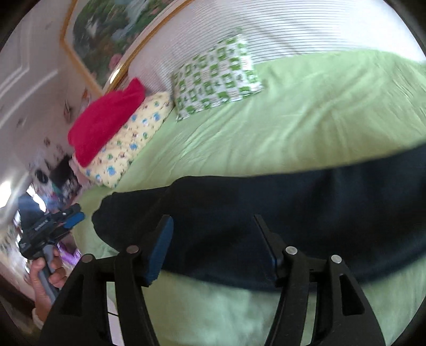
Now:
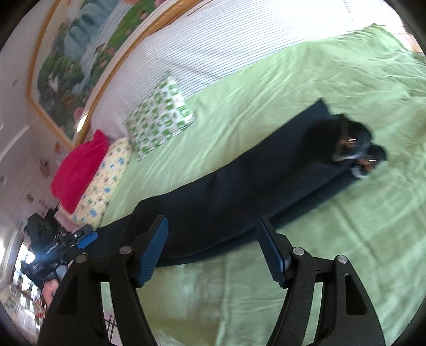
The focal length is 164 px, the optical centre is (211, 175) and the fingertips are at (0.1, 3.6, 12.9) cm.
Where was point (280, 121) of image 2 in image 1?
[387, 132]
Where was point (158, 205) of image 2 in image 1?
[219, 191]
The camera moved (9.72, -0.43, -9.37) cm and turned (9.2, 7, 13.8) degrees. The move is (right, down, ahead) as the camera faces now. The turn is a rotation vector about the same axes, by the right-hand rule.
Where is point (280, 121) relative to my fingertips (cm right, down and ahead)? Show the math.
In image 1: (387, 132)
Lens distortion: too large to triangulate
Estimated depth ~ 25.6 cm
Right of the camera ~ 11.9 cm
Down from the camera ~ -9.3 cm
Offset = (right, down, depth) - fingertips = (11.9, -9.3, 25.6) - (0.1, 3.6, 12.9) = (11.8, -12.9, 12.7) cm
Would the fingertips close on that exact spot? no
